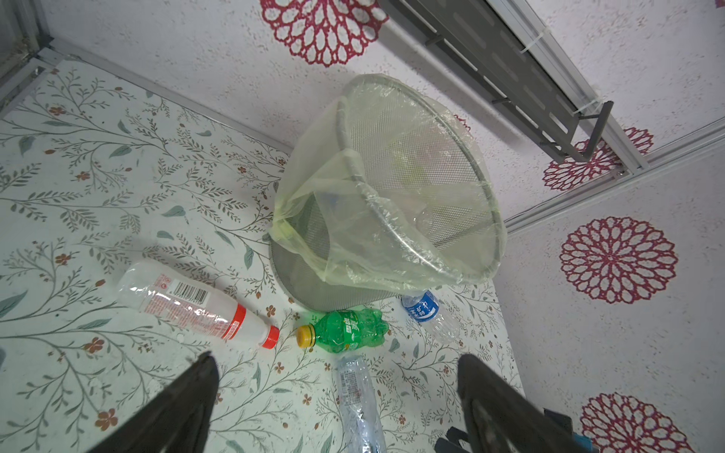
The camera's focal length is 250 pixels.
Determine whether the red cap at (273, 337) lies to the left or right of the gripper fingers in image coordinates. left
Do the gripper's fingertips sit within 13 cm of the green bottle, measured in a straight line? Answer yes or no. no
